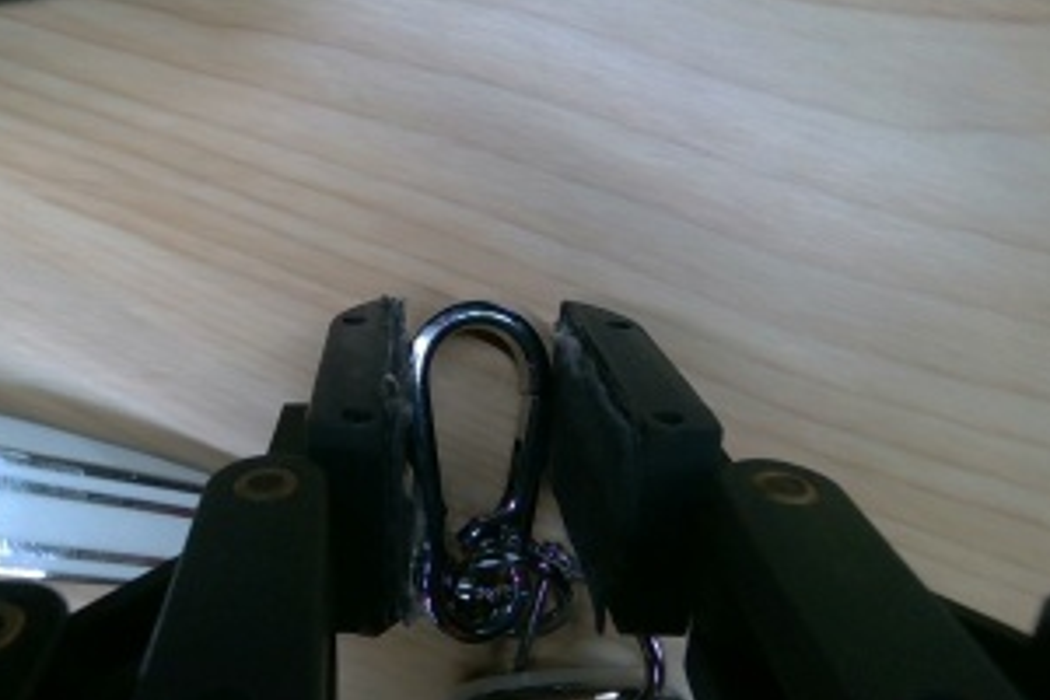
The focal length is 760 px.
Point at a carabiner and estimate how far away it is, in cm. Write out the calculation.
Position in the image: (495, 593)
Endpoints: (480, 301), (498, 633)
Apparent size = √((498 − 480)² + (633 − 301)²) = 332 px
Real size ≈ 4.3 cm
Depth = focal length × real size / apparent size = 760 × 4.3 / 332 = 9.8 cm
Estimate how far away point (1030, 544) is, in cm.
11.0
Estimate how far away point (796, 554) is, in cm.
6.0
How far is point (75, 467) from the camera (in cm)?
8.4
